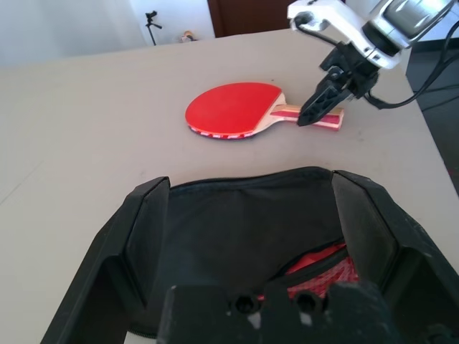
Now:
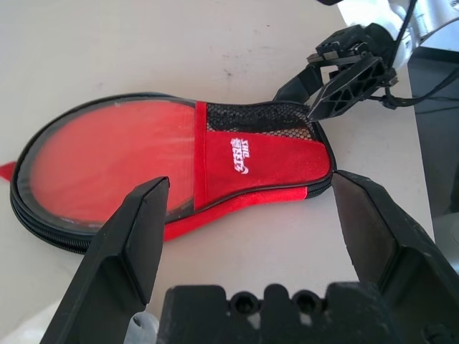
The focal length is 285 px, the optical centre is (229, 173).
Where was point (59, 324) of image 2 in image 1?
on the gripper
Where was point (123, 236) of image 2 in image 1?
on the gripper
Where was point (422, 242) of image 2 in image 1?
on the gripper
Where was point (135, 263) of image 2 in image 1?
on the gripper
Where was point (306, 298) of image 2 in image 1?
on the gripper
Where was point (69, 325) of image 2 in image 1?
on the gripper
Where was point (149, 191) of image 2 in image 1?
on the gripper
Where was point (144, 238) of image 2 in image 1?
on the gripper
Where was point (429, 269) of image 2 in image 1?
on the gripper
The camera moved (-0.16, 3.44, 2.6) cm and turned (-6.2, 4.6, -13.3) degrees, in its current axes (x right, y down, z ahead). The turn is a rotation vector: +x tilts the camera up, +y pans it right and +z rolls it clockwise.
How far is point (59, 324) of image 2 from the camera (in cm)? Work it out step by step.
Same point in image 1: it moves with the camera, so can't triangulate
Depth by eye: about 6.1 cm
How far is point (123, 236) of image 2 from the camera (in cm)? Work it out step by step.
Same point in image 1: it moves with the camera, so can't triangulate
Depth by eye: about 8.2 cm
